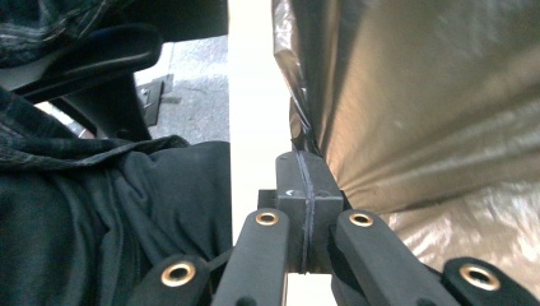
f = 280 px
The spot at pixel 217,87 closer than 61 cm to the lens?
No.
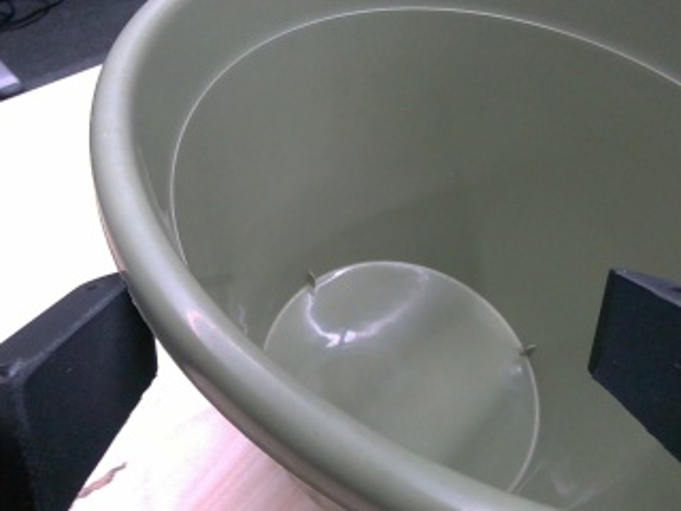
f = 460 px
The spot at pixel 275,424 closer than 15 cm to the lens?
Yes.
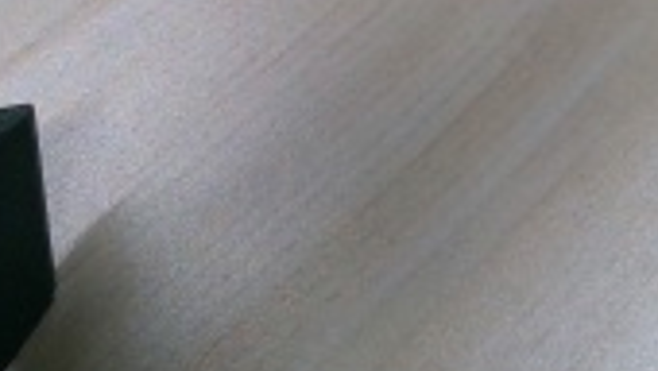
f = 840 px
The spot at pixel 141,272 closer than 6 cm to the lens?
No.
